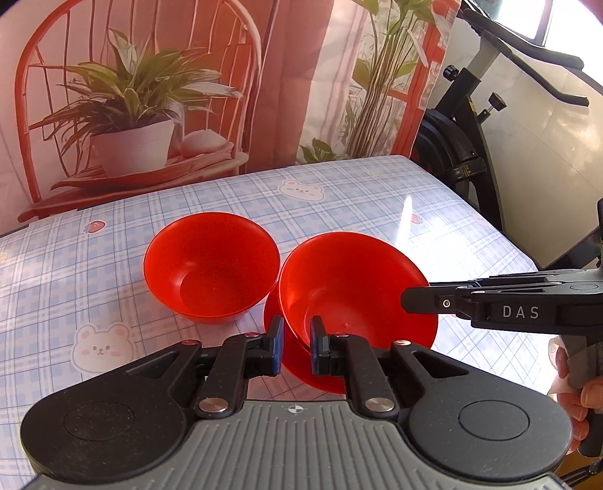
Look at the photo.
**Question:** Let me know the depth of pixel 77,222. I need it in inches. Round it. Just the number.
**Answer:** 11

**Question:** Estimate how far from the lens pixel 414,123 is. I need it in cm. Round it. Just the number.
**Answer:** 67

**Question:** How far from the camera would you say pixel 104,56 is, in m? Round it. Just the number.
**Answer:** 0.25

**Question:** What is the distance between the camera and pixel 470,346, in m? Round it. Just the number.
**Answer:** 0.26

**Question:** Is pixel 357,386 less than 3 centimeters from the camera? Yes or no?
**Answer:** no

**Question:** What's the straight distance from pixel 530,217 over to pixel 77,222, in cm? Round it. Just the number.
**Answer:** 125

